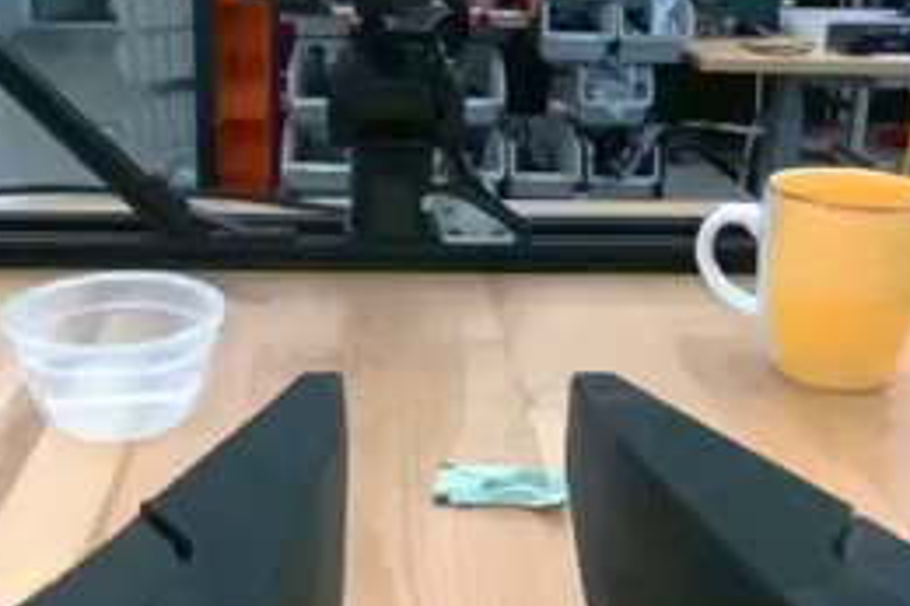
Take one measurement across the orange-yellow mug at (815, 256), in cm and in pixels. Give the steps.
Physical size: about 11.2 cm
Edge pixels: (798, 381), (828, 169)
Size in pixels = sqrt((828 - 798)^2 + (381 - 169)^2) = 214 px
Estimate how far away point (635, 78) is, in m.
2.173
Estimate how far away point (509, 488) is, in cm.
48.1
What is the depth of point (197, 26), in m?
2.623
